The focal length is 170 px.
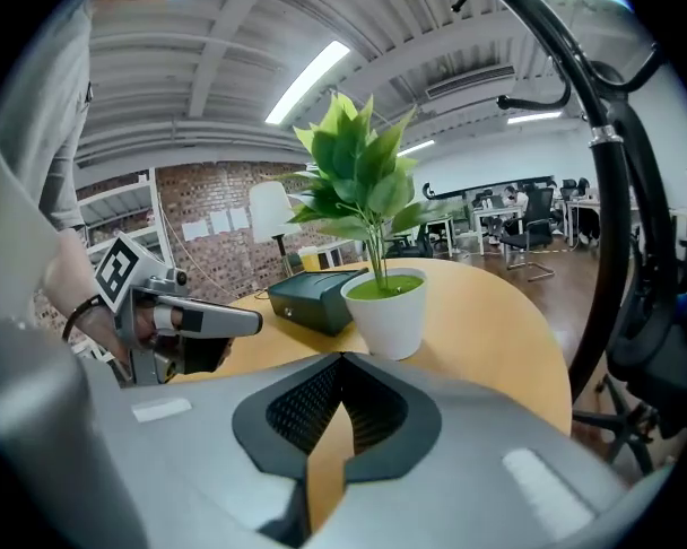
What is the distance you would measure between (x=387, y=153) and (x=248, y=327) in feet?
0.721

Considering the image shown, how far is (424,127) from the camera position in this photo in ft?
10.121

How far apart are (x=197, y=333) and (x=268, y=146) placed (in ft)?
9.811

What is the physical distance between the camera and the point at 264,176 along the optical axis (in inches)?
90.36

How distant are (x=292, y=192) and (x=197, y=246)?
1.721 metres

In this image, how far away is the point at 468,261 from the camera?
2.456 m

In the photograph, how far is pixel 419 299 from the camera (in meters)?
0.178

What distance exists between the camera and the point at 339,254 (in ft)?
11.183

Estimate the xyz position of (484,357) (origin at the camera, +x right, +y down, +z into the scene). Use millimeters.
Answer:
(161, 96, 152)

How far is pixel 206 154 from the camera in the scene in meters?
1.627

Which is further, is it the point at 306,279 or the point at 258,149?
the point at 258,149

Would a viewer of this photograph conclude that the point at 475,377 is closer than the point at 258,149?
Yes

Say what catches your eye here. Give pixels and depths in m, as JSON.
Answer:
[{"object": "plain white pot", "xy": [393, 313], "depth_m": 0.172}]

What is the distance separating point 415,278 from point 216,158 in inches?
112.69

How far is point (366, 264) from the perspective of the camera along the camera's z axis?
755mm

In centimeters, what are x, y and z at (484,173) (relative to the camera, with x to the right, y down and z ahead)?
(352.0, -251.8, 316.3)

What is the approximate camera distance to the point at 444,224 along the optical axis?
9.899 ft

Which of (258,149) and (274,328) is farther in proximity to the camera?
(258,149)
